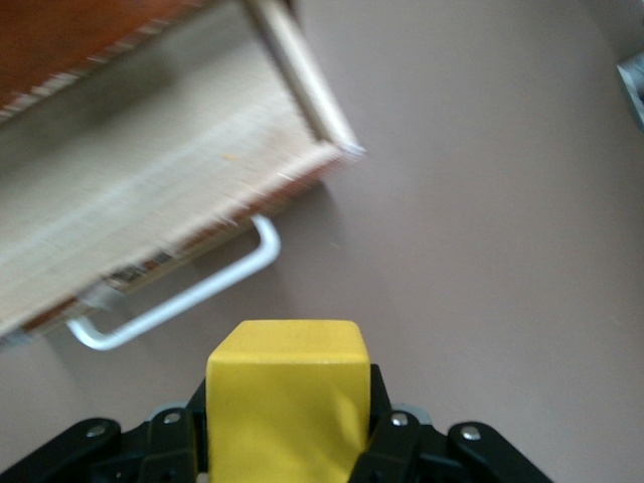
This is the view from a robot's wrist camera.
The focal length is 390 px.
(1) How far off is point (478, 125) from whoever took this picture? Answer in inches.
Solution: about 16.6 inches
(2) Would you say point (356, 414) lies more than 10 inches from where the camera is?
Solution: no
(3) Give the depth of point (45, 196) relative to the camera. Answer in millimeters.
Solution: about 305 millimeters
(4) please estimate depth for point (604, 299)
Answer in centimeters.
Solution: about 43.9 centimeters
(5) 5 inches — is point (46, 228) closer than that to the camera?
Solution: no
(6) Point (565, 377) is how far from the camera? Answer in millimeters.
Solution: about 447 millimeters
